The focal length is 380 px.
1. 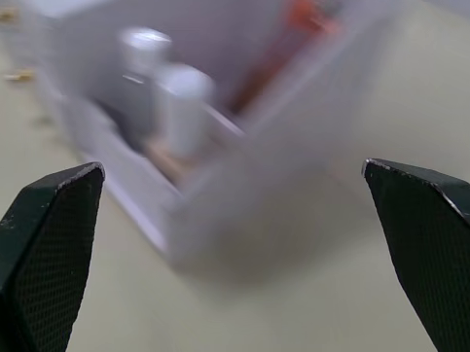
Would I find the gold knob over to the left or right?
left

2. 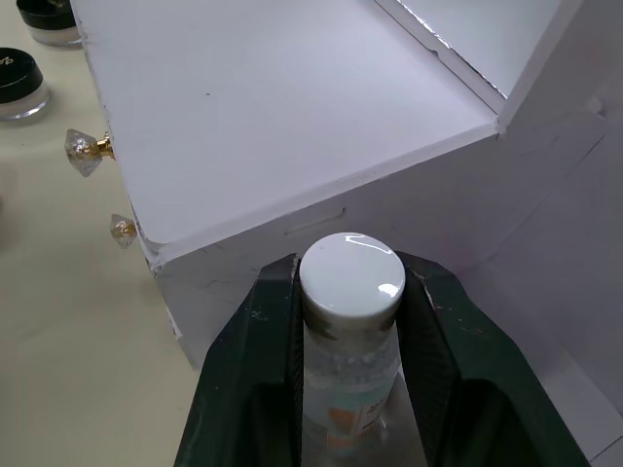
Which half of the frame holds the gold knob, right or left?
left

